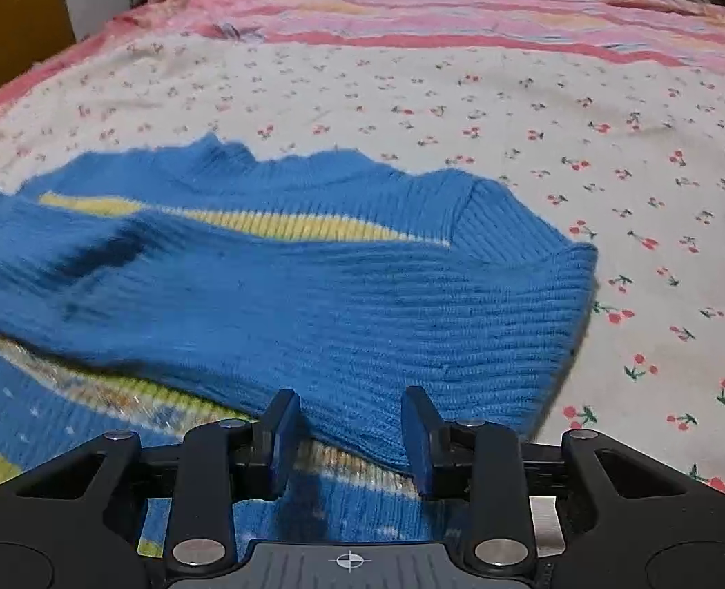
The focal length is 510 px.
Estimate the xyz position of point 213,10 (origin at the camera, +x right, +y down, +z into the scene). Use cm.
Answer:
(-27.7, -52.9, 83.0)

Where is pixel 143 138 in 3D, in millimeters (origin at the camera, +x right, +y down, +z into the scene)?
(-184, -130, 392)

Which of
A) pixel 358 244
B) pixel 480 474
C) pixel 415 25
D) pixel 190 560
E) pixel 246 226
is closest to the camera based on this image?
pixel 190 560

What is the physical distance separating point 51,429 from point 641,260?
28.8 cm

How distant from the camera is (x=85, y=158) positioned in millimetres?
334

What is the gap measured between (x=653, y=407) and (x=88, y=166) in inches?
14.69

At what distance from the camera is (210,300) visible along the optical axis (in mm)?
217

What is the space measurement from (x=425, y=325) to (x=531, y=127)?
0.780ft

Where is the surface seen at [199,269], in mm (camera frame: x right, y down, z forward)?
(-77, -11, 234)

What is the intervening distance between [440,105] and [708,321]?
274 mm

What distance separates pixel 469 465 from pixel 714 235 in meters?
0.255

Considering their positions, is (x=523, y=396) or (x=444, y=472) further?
(x=523, y=396)

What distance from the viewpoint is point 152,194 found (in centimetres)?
29.5

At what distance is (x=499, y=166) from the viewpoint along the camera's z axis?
1.042 ft

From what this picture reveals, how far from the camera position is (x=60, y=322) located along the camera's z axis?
0.210m

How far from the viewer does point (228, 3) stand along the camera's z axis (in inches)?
33.95

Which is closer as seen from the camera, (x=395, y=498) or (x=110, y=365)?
(x=395, y=498)

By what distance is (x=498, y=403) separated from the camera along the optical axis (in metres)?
0.164

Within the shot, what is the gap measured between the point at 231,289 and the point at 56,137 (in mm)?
343

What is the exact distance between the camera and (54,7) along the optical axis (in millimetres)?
1170

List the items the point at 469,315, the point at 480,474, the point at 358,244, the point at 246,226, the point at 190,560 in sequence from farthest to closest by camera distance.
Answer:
the point at 246,226 > the point at 358,244 > the point at 469,315 > the point at 480,474 > the point at 190,560

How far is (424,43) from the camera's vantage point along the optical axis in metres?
0.536

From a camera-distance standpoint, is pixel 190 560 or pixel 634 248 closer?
pixel 190 560
